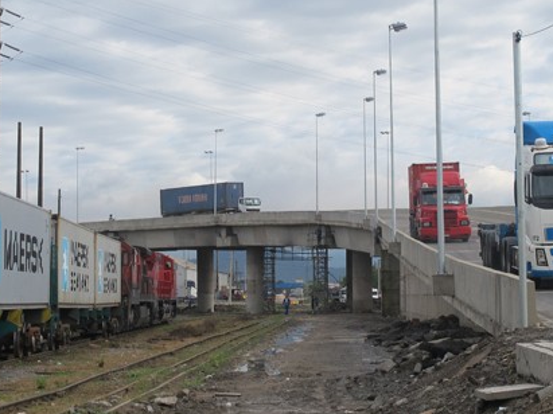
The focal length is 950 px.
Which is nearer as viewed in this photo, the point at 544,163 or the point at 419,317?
the point at 544,163

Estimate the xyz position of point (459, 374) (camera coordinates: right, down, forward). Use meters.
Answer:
(2.89, 2.65, 14.87)

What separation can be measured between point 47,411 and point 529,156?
15.0 metres

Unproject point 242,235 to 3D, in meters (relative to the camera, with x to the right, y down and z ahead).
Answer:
(-2.70, 2.34, 76.62)

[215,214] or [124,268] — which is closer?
[124,268]

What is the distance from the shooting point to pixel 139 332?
43347 millimetres

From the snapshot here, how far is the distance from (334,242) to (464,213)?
64.8 feet

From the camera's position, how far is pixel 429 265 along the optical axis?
32425mm

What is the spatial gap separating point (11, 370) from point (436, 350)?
9.47m

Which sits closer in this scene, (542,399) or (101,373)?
(542,399)

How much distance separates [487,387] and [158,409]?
4.93m

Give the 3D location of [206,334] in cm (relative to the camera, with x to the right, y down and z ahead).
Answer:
(-315, 574, 4286)

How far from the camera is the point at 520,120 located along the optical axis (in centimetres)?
1763

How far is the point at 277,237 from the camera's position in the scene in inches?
2946

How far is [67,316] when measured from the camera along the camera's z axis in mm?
30076

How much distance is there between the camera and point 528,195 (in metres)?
24.4

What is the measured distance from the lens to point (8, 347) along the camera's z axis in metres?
25.1

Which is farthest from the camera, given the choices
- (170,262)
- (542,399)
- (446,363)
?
(170,262)

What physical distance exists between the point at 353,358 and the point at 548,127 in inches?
321

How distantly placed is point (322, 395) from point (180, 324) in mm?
36645

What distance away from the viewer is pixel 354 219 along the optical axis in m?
64.3

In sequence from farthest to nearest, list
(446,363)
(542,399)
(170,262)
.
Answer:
(170,262)
(446,363)
(542,399)

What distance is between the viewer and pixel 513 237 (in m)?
27.1
